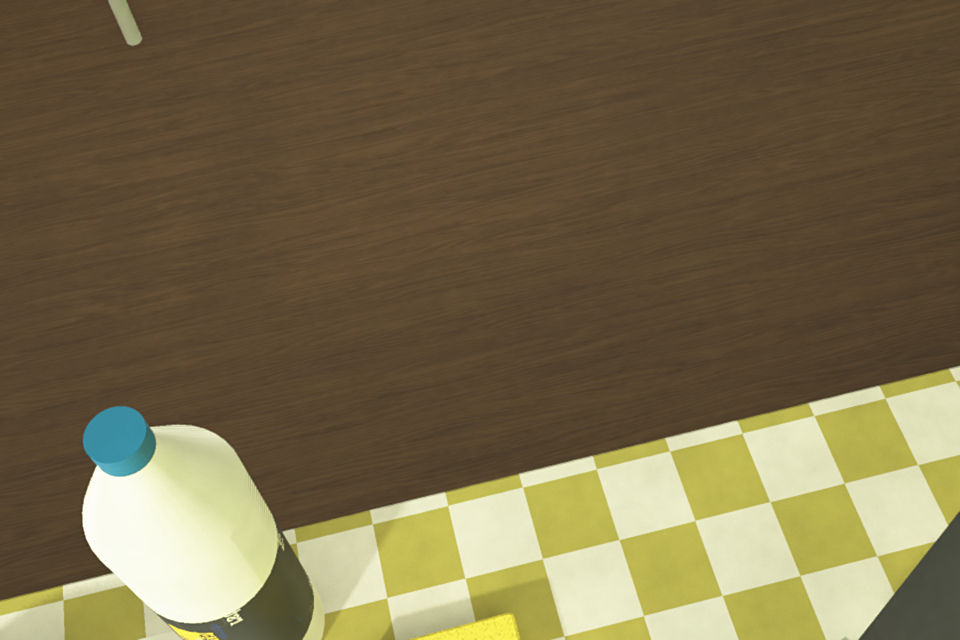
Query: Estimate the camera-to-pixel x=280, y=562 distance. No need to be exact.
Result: 0.66 m
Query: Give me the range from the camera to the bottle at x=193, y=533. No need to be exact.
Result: 0.56 m
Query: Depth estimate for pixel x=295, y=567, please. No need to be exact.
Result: 0.70 m
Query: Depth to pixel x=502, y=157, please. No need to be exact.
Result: 1.78 m
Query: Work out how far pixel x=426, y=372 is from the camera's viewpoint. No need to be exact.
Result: 1.58 m
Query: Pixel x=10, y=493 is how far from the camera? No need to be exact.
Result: 1.52 m
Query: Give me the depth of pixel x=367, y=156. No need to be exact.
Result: 1.80 m
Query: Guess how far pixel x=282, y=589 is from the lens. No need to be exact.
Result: 0.67 m
